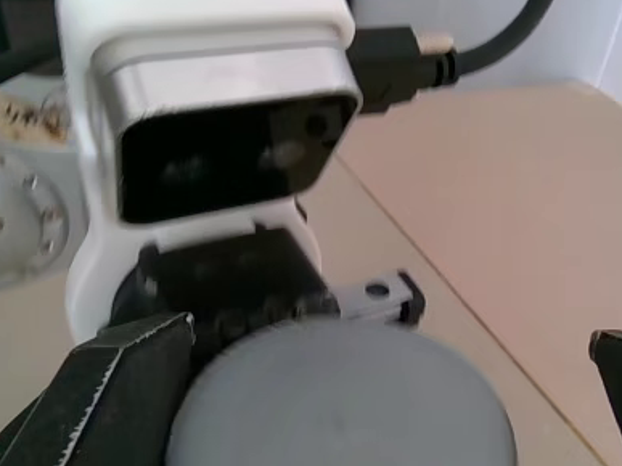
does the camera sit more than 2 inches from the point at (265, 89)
Yes
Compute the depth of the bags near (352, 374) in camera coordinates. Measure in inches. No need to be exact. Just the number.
Not visible
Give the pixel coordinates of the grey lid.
(343, 450)
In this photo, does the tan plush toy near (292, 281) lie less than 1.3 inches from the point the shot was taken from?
Not visible
